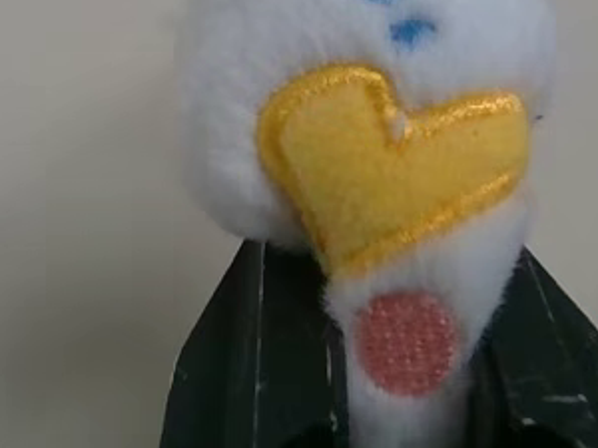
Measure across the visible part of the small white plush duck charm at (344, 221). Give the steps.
Physical size ≈ 3.0 cm
Endpoints: (198, 197), (520, 250)
Size in pixels = √((520 - 198)² + (250 - 197)²) = 326 px
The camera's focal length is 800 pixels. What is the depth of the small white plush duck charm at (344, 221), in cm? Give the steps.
Depth = focal length × physical size / size in pixels = 800 × 3.0 / 326 = 7.4 cm
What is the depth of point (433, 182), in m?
0.068
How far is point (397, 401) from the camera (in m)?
0.066
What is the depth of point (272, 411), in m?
0.060
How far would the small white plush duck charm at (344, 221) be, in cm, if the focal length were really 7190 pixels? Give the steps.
Depth = focal length × physical size / size in pixels = 7190 × 3.0 / 326 = 66.2 cm
